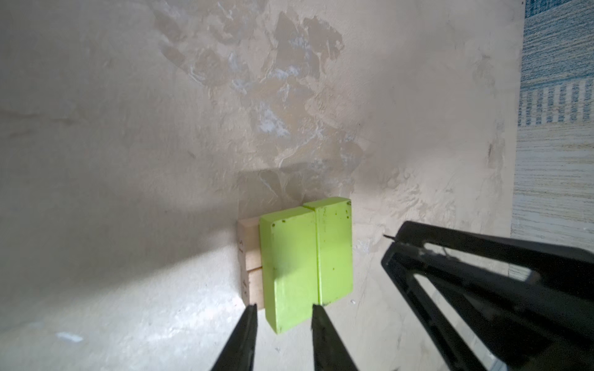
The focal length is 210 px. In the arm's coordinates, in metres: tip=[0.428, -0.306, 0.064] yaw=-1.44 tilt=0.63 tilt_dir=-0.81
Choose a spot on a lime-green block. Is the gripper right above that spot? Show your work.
Lime-green block: pixel (287, 227)
Spot straight below the gripper: (260, 272)
Gap right in the image: about 0.013 m
Gap up in the image: about 0.024 m
Image right, in the arm's axes = (cos(yaw), sin(yaw)) = (cos(-1.44), sin(-1.44)) = (0.130, -0.991)
Image up, in the arm's axes = (-sin(yaw), cos(yaw)) = (0.991, 0.130)
Move = gap right * image right + gap up * image up = 0.013 * (0.130, -0.991) + 0.024 * (0.991, 0.130) = (0.025, -0.010) m
Goal = tip + move = (0.428, -0.306) + (0.025, -0.010) = (0.453, -0.316) m
Distance to move = sqrt(0.025^2 + (-0.010)^2) = 0.027 m
Lined up (within 0.02 m)? 0.027 >= 0.02, so no
